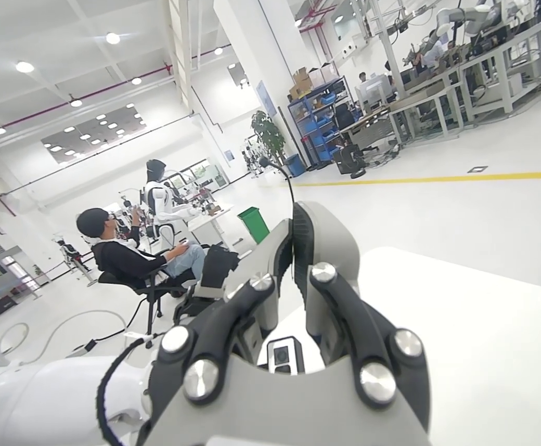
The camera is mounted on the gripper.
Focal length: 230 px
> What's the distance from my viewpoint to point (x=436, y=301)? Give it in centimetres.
39
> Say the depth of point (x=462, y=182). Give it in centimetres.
190
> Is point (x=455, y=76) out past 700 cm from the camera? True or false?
False
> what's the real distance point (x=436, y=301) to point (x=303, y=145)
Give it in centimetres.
501
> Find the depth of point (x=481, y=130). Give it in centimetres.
260
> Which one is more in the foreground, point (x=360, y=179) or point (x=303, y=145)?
point (x=360, y=179)
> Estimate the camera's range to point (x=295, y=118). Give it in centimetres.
478
